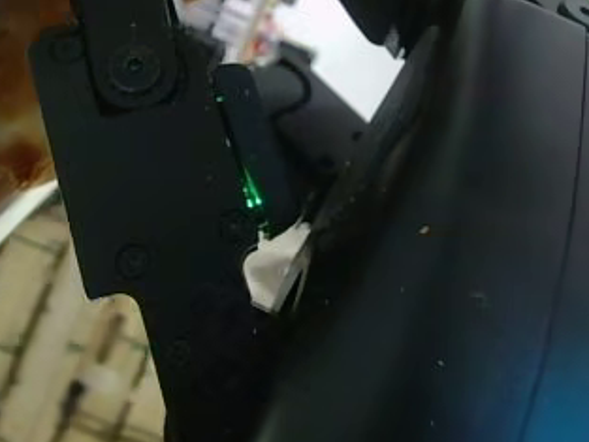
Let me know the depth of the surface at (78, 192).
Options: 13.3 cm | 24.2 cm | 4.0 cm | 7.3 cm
7.3 cm
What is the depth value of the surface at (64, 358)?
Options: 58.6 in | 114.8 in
114.8 in
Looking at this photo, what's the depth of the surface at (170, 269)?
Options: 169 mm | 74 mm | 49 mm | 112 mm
74 mm
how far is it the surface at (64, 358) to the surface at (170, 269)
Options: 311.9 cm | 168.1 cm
311.9 cm
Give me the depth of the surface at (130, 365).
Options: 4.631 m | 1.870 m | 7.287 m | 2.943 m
2.943 m
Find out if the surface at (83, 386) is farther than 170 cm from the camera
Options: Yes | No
Yes
